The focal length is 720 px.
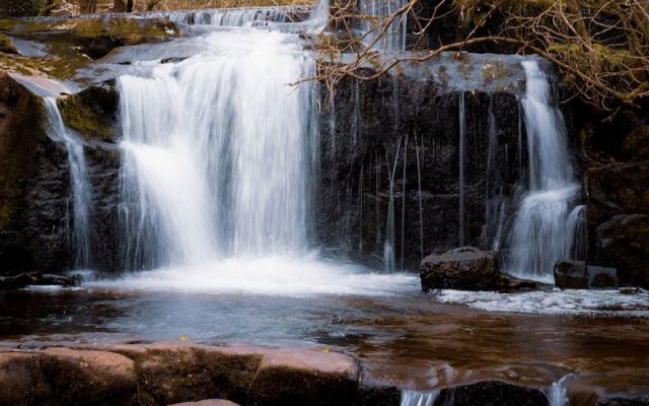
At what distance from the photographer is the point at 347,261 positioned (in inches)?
460

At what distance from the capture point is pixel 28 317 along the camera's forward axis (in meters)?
6.87

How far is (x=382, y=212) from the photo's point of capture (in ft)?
38.9

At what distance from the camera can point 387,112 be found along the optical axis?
39.1 feet

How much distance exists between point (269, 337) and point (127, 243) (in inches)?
200

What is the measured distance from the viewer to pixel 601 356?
5.17 m

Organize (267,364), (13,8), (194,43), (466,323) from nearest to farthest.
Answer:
1. (267,364)
2. (466,323)
3. (194,43)
4. (13,8)

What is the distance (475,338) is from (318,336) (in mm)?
1279

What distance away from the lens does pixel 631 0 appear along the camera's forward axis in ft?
35.6

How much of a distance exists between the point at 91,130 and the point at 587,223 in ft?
24.5

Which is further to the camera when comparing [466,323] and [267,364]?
[466,323]

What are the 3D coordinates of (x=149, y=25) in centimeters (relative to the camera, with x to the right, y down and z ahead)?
(-387, -392, 1602)

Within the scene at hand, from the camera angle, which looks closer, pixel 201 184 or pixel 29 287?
pixel 29 287

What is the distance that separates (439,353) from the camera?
5.26 meters

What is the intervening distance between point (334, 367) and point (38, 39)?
45.4 ft

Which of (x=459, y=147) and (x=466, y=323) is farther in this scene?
(x=459, y=147)

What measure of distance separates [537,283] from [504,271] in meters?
1.49

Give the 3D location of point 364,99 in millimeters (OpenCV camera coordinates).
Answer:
(662, -1701, 11953)

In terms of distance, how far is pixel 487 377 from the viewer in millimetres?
4516

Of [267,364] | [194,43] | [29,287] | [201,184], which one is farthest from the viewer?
[194,43]

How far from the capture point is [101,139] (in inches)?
438

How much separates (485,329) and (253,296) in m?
3.04

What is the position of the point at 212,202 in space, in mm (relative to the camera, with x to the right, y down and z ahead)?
(-1813, -8, 11703)
